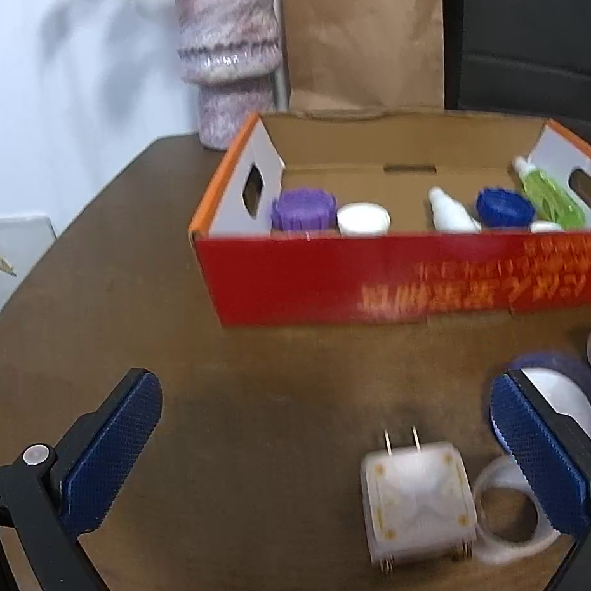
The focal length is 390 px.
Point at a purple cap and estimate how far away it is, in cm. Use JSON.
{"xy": [301, 210], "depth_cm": 30.7}
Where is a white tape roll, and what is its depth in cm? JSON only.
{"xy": [502, 474], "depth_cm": 15.1}
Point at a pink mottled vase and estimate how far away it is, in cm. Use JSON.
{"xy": [230, 35], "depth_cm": 38.1}
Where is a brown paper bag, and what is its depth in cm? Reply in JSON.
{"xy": [360, 10], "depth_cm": 41.1}
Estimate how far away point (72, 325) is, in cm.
23.9
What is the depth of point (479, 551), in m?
0.118
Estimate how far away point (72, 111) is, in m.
0.554
